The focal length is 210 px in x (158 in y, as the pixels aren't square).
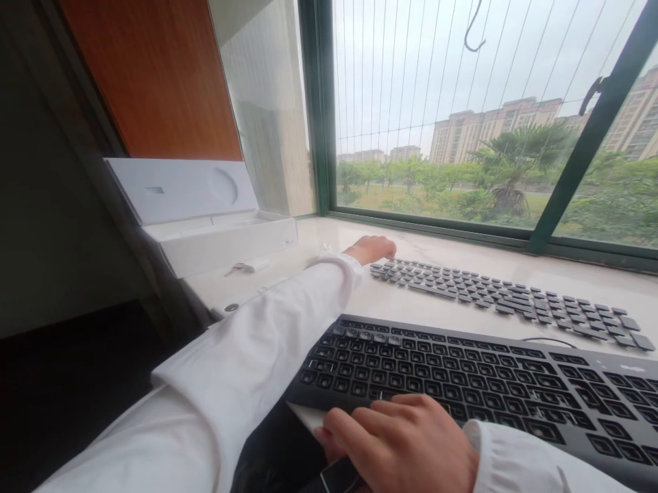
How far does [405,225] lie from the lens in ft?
3.06

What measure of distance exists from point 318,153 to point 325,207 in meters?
0.34

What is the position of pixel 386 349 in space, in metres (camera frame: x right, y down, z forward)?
(0.076, 0.176, 0.272)

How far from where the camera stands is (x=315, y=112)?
940 mm

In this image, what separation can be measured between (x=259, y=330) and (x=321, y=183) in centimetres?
105.9

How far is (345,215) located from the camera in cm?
113.1

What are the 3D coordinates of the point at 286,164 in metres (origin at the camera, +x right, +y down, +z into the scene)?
(-0.363, -0.948, 1.873)

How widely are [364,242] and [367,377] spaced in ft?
0.94

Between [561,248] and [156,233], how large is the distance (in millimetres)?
1167

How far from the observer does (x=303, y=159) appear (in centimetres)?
164.8

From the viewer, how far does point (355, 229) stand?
105.7 centimetres

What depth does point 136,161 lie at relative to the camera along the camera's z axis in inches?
23.24

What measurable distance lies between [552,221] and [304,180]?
161.3cm

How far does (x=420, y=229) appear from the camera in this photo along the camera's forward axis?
865 mm

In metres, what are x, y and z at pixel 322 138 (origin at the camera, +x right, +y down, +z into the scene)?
(-0.026, -0.672, 0.993)

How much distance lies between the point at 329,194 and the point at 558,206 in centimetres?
91.3

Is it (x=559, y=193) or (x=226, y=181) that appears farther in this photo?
(x=226, y=181)

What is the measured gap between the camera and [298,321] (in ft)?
0.79

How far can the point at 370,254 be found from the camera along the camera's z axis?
0.41 m
